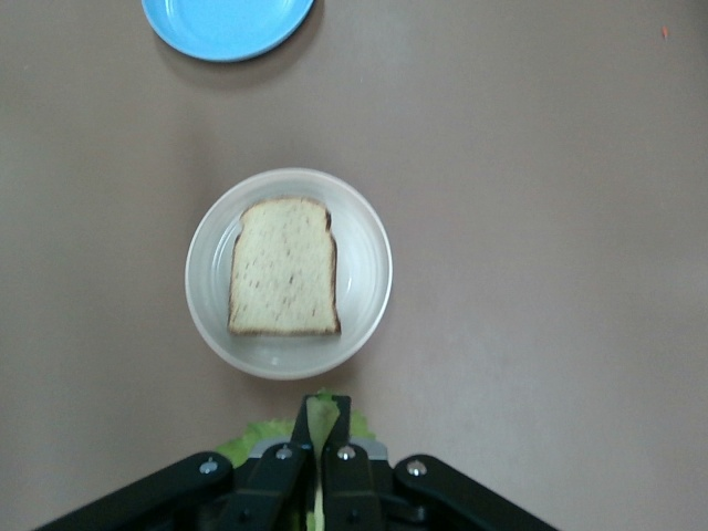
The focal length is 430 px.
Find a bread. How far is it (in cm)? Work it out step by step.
Location: (283, 268)
Edge pixels: (284, 197), (284, 334)
Size in pixels = 334 - 197 = 137 px
Physical size: about 13.4 cm
Distance from the camera = focal length * physical size / size in pixels = 430 * 13.4 / 137 = 42.1 cm
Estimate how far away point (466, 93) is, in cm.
44.3
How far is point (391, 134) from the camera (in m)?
0.442
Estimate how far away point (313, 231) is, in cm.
41.5
